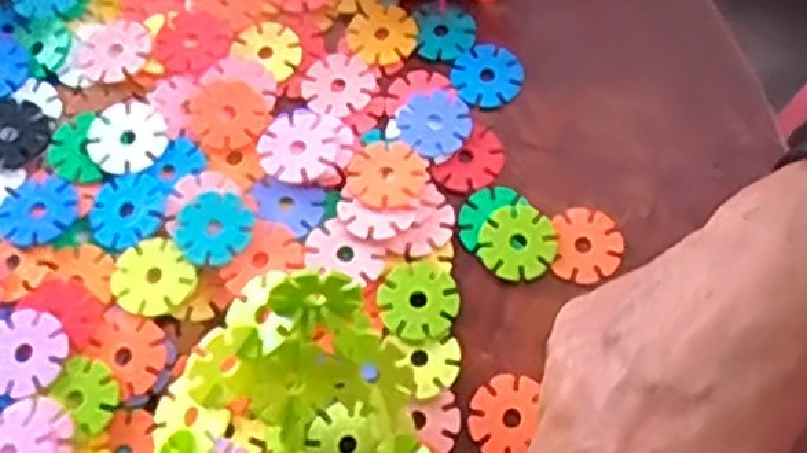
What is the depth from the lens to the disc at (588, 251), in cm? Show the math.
Edges: (587, 207), (587, 286)
True span parallel to the image plane ≈ 3.2 cm
Span in pixels = 286 - 207 = 79 px
Focal length ≈ 950 px
Distance = focal length × true span / span in pixels = 950 × 3.2 / 79 = 38.5 cm
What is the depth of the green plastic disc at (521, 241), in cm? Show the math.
Edges: (486, 220), (549, 269)
True span parallel to the image plane ≈ 3.3 cm
Span in pixels = √((549 - 486)² + (269 - 220)²) = 80 px
Distance = focal length × true span / span in pixels = 950 × 3.3 / 80 = 39.2 cm
